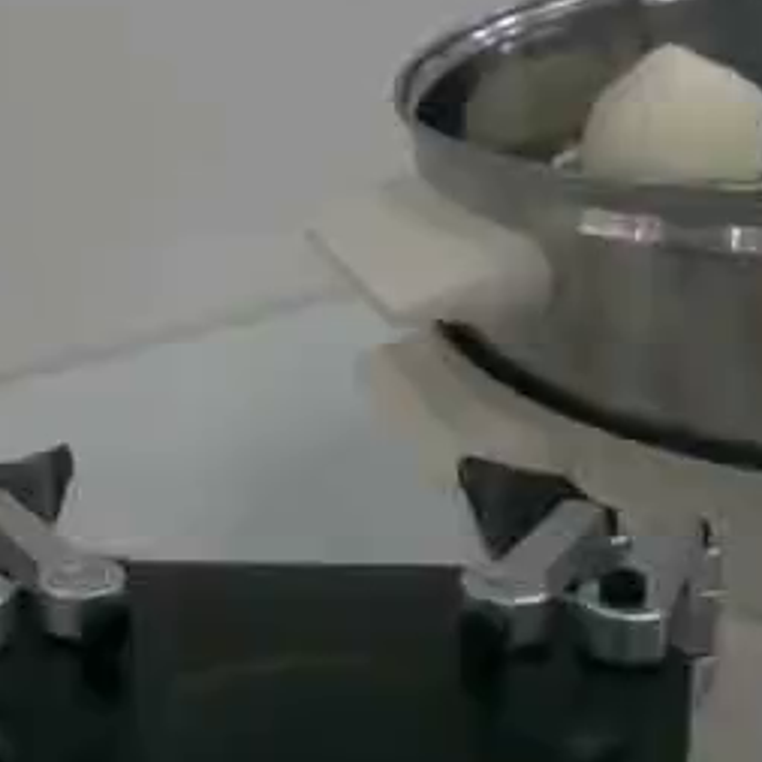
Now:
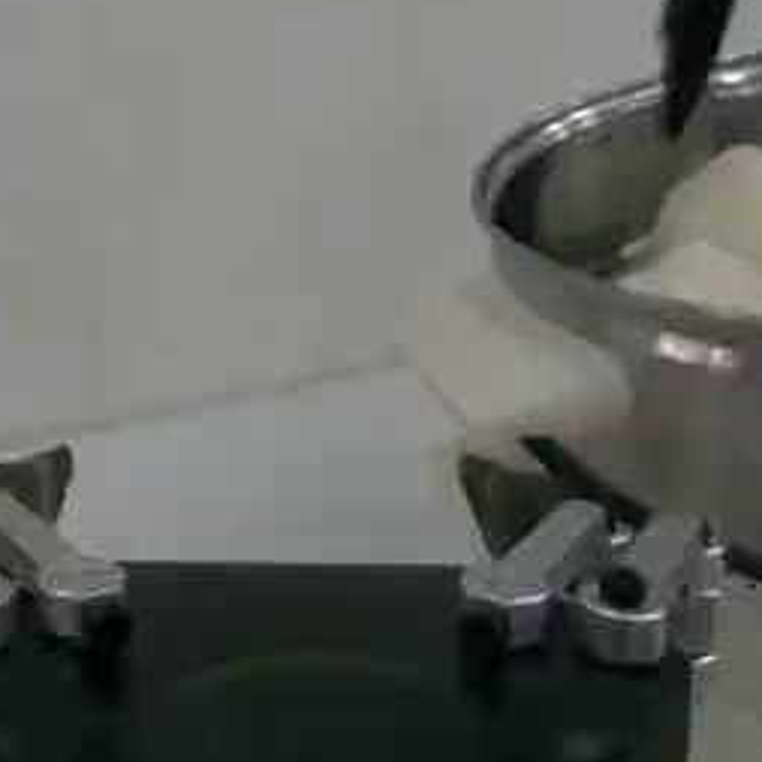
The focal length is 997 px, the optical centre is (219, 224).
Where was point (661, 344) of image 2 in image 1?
[584, 224]
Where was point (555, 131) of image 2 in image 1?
[481, 37]
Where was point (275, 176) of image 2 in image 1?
[207, 110]
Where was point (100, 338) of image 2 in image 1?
[36, 283]
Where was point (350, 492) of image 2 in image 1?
[292, 422]
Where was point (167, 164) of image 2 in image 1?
[96, 100]
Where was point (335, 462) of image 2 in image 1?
[276, 394]
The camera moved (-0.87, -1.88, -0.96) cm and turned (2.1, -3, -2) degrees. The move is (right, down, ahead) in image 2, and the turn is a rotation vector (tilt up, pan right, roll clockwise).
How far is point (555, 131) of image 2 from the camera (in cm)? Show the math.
In image 1: (481, 37)
Lens distortion: small
Without the rotation = (481, 37) rotated by (-2.1, 3, 2) degrees = (542, 82)
Disparity in y = 82 - 131 = -49 px
Pixels from centre = 82 - 224 = -142 px
Depth = (focal length * move down - pixels from centre * move ahead) / disparity = (997 * (-1.88) - (-142) * (-0.96)) / (-49) = (-1874.36 - 136.32) / (-49) = -2010.68 / (-49) = 41.0 cm
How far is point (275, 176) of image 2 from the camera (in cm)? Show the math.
In image 1: (207, 110)
Lens distortion: small
Without the rotation = (207, 110) rotated by (-2.1, 3, 2) degrees = (263, 147)
Disparity in y = 147 - 176 = -29 px
Pixels from centre = 147 - 224 = -77 px
Depth = (focal length * move down - pixels from centre * move ahead) / disparity = (997 * (-1.88) - (-77) * (-0.96)) / (-29) = (-1874.36 - 73.92) / (-29) = -1948.28 / (-29) = 67.2 cm
